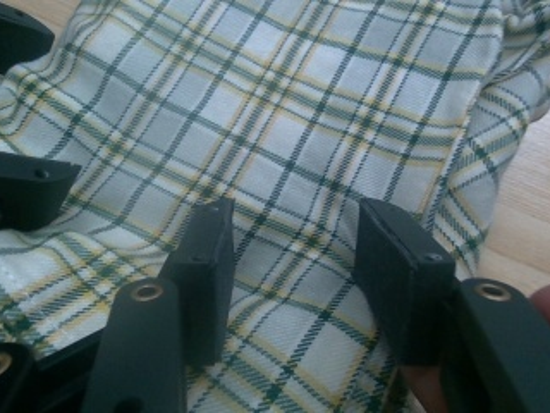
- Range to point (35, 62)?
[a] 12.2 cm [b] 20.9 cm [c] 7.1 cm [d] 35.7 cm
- [a]
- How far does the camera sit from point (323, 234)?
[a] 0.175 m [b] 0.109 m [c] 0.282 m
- [b]
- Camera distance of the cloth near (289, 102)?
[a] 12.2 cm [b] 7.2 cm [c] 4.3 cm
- [a]
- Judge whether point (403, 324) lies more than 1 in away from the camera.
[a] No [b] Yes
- [b]
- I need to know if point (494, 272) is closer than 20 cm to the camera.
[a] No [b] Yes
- [b]
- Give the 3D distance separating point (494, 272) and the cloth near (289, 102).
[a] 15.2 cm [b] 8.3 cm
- [b]
